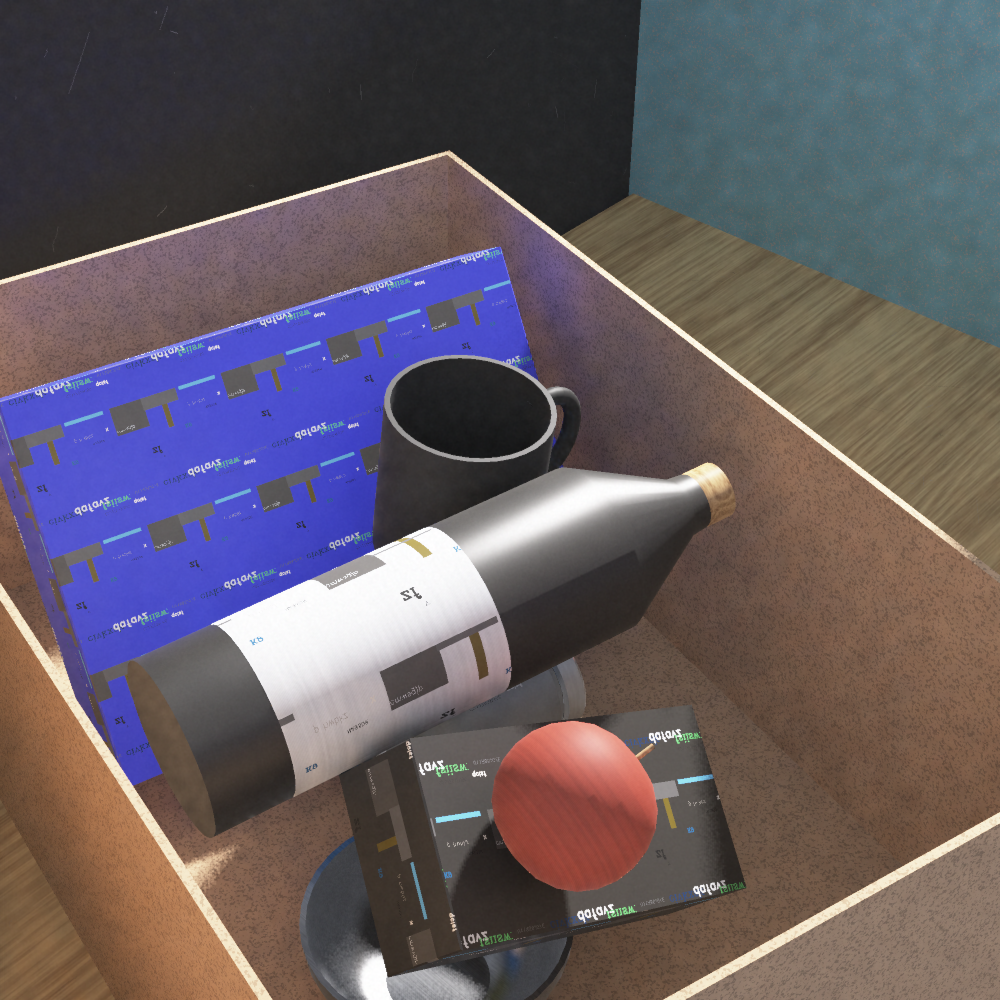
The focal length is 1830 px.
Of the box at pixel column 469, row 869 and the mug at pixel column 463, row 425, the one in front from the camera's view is the box.
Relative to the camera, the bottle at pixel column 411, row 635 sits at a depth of 0.831 m.
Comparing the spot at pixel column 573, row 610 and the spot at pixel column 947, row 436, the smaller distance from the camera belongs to the spot at pixel column 573, row 610.
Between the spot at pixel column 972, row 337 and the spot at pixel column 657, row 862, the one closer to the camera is the spot at pixel column 657, row 862.
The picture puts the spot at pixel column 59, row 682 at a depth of 0.791 m.
